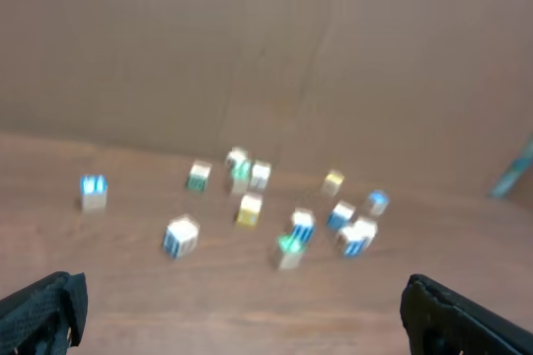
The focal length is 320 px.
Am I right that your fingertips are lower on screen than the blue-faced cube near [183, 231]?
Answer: Yes
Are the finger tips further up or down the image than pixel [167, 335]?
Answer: Up
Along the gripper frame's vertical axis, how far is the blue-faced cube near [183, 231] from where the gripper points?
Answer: 163 millimeters down
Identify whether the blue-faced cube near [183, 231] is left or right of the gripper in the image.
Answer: Left
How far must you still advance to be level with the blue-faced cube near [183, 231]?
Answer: 258 millimeters
